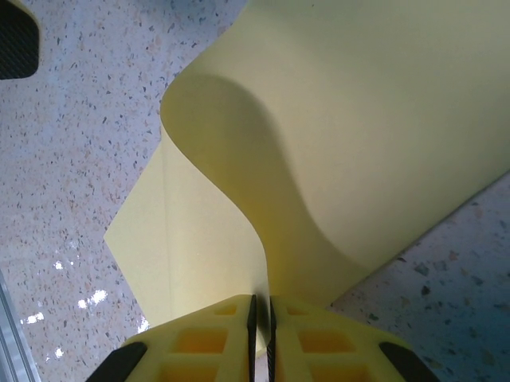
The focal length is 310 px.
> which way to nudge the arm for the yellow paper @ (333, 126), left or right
Right.
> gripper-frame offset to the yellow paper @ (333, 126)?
Right: 2.1 cm / up: 5.0 cm / forward: 2.3 cm.
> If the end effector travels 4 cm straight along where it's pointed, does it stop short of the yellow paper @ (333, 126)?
No.
